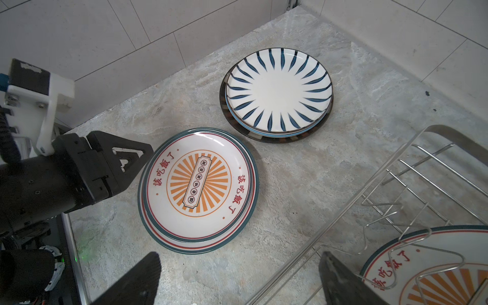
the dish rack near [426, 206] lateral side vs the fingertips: right
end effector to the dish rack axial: 154 mm
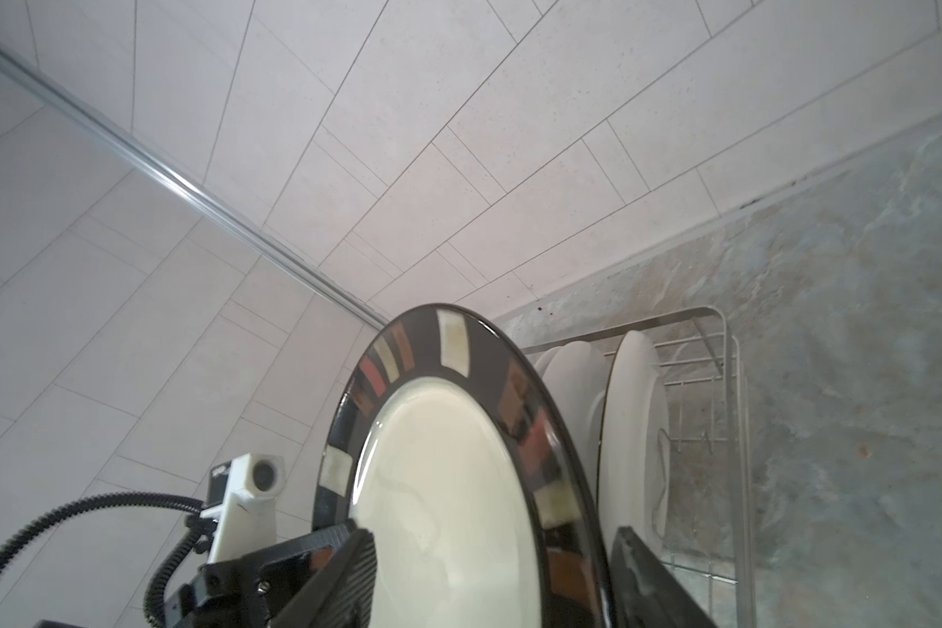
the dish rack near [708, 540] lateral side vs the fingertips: right
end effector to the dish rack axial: 160 mm
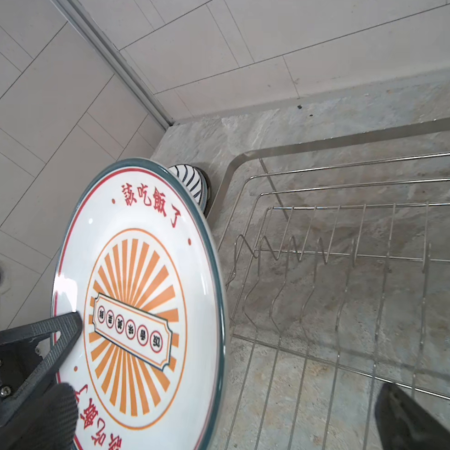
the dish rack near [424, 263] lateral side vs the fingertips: right
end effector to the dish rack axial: 199 mm
